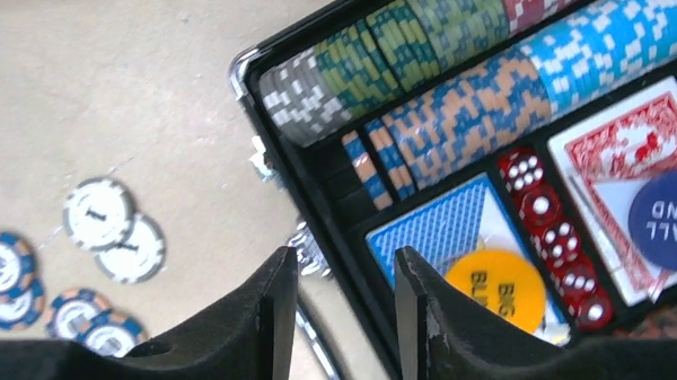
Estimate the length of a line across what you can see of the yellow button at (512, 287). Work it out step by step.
Actual size ≈ 4.3 cm
Endpoints: (463, 257), (544, 307)
Apparent size = √((544 - 463)² + (307 - 257)²) = 95 px
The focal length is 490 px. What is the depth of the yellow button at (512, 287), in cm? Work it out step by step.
Distance = focal length · actual size / apparent size = 490 · 4.3 / 95 = 22.2 cm
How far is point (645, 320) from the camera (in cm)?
23.0
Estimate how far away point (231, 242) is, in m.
0.27
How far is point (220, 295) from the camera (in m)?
0.27
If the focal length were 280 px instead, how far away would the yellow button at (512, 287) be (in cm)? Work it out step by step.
Distance = focal length · actual size / apparent size = 280 · 4.3 / 95 = 12.7 cm
